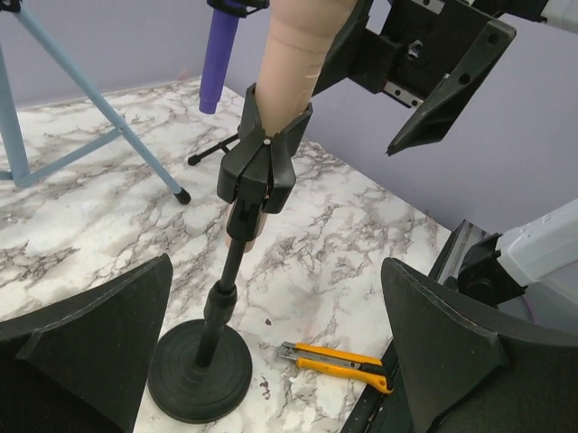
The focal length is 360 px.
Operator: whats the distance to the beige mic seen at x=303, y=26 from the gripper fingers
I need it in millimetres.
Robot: Approximately 119 mm
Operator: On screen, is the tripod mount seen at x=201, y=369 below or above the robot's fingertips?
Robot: Below
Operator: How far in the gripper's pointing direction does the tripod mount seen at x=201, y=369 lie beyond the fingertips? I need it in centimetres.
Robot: Approximately 3.6 cm
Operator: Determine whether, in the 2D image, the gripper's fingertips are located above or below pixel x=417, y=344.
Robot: Above
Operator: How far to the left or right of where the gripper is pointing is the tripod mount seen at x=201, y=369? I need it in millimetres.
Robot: 87 mm to the left
